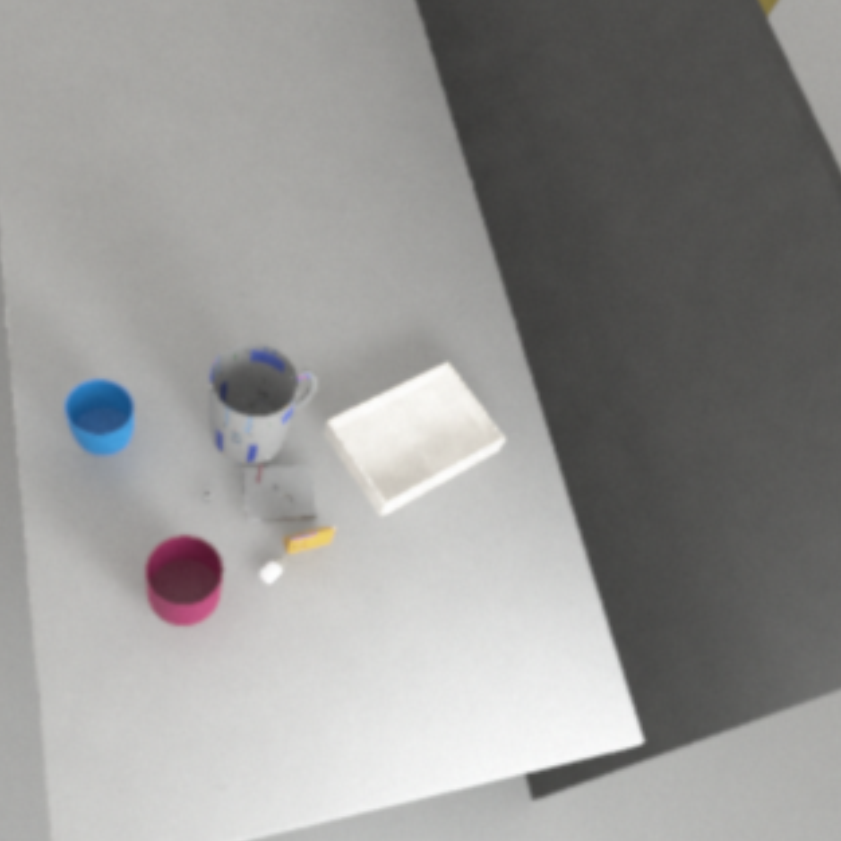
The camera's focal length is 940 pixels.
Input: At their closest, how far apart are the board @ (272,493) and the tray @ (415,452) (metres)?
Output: 0.043 meters
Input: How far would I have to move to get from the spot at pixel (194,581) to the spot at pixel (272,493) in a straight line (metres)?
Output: 0.142 meters
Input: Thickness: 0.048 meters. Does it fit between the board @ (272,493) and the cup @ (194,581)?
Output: yep
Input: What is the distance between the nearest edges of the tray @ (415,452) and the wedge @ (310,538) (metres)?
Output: 0.069 meters
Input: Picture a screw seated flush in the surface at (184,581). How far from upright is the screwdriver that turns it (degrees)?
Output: 0°
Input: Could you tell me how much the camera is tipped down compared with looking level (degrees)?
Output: 59°
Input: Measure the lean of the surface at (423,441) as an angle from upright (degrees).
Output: 90°
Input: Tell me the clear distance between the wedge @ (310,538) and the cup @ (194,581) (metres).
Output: 0.086 meters
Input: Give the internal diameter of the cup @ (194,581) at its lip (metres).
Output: 0.079 meters
